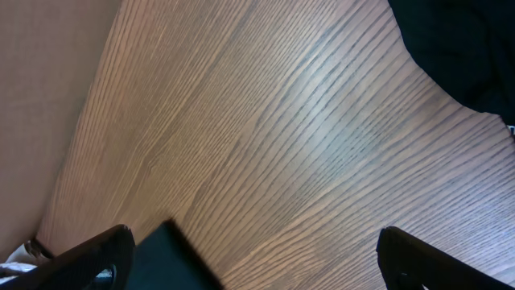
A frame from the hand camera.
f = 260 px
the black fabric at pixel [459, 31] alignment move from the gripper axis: right: 0.170 meters / up: 0.067 meters
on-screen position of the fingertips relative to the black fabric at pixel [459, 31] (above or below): below
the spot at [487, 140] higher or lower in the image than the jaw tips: higher
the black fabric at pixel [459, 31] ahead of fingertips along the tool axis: 0.165 meters
